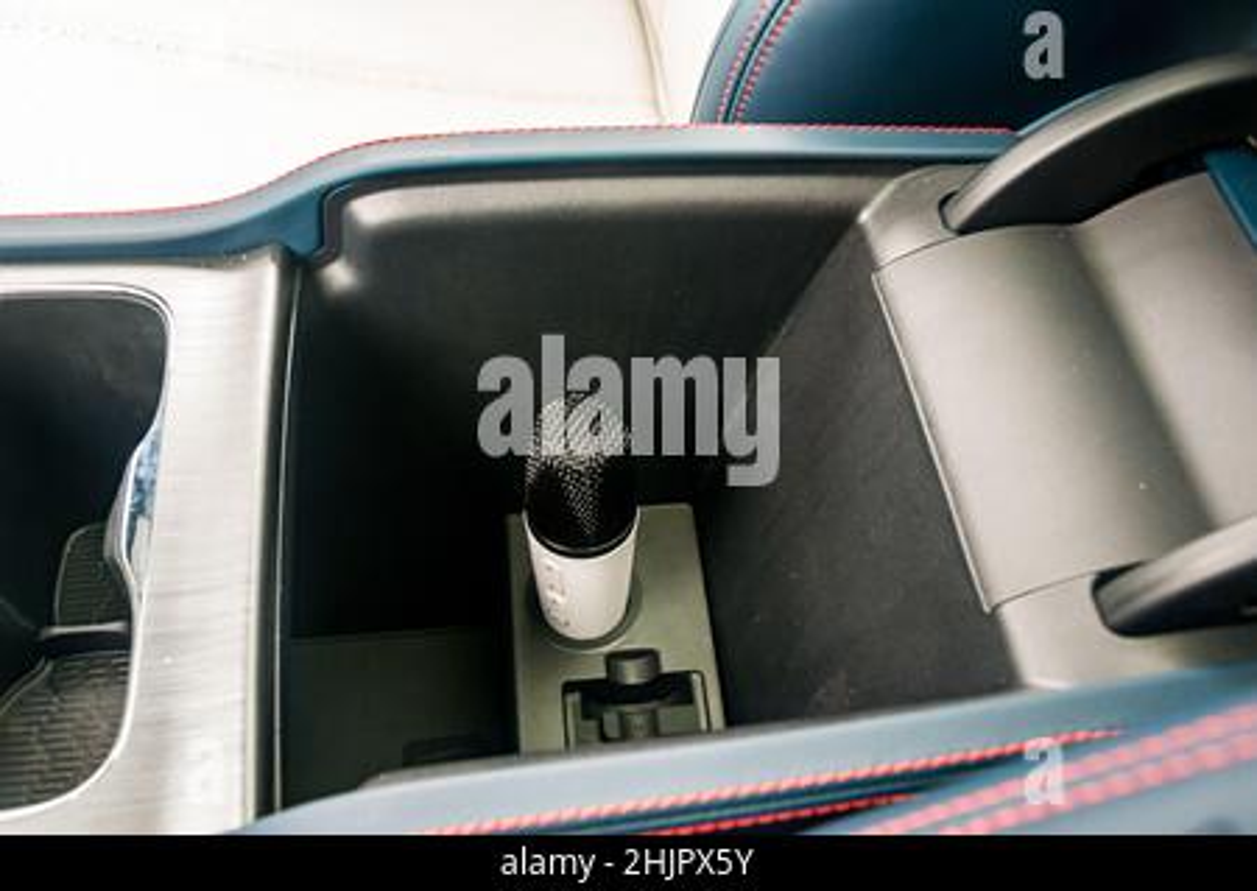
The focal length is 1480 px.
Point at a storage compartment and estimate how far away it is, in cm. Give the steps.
Pixel: (615, 294)
Edge pixels: (286, 462), (923, 451)
Size in pixels = √((923 - 286)² + (462 - 451)²) = 637 px
Real size ≈ 22.0 cm
Distance from the camera = focal length × real size / size in pixels = 1480 × 22.0 / 637 = 51.1 cm
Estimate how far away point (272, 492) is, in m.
0.441
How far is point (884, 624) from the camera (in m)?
0.469
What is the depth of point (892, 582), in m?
0.466
